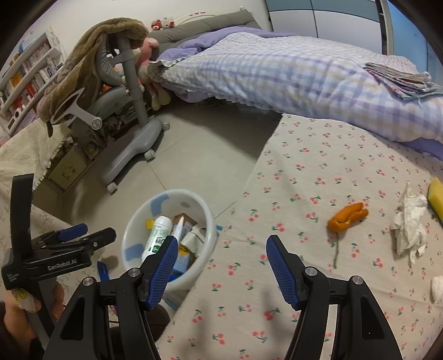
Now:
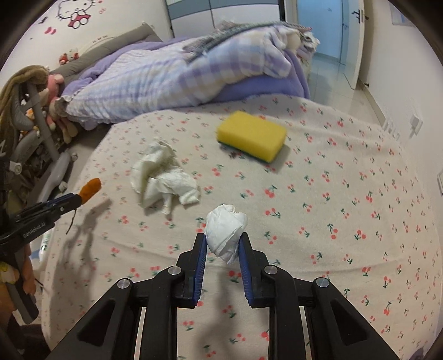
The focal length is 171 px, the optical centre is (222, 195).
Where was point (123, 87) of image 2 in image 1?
[282, 71]
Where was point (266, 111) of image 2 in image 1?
[436, 175]
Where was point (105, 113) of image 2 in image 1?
[238, 91]
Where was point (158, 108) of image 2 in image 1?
[348, 121]
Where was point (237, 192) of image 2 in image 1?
[436, 251]
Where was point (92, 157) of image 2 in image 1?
[273, 148]
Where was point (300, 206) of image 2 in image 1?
out of view
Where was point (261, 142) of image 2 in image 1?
out of view
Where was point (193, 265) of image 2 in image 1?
on the gripper
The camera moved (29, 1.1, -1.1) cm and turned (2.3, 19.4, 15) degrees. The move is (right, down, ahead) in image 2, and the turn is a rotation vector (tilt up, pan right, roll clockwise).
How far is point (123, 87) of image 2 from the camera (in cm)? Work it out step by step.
Same point in image 1: (282, 71)
Lens distortion: too large to triangulate
Depth by eye ≈ 43.5 cm
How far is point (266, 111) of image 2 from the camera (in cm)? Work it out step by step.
Same point in image 1: (436, 175)
Lens distortion: too large to triangulate
Depth by eye ≈ 28.8 cm
